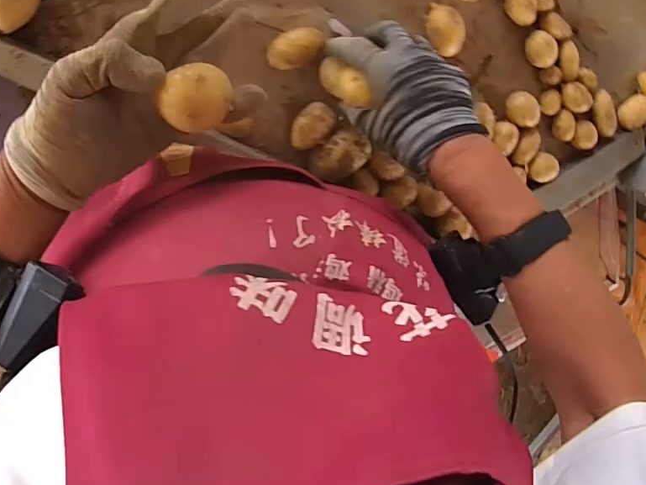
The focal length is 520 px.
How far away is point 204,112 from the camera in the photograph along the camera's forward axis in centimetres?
27.1

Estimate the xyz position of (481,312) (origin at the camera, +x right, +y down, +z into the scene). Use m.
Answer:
(0.121, 0.053, 0.377)

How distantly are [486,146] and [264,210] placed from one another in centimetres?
17.7

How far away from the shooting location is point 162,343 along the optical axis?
0.175 metres

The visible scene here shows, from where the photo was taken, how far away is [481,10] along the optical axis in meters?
0.481

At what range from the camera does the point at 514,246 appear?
13.47 inches

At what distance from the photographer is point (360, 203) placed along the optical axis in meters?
0.331

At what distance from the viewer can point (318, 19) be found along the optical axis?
1.418ft

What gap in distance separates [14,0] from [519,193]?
1.297 feet

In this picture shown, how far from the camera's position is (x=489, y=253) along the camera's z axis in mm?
355

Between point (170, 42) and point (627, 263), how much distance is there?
707 mm

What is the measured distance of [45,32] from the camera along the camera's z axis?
35.3 cm

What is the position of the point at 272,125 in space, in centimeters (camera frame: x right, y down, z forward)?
(-4.5, -10.4, 45.2)

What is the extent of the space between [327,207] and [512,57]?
346mm

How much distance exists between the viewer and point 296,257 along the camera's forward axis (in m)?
0.286

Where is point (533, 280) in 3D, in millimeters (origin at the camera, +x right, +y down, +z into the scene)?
(146, 28, 334)
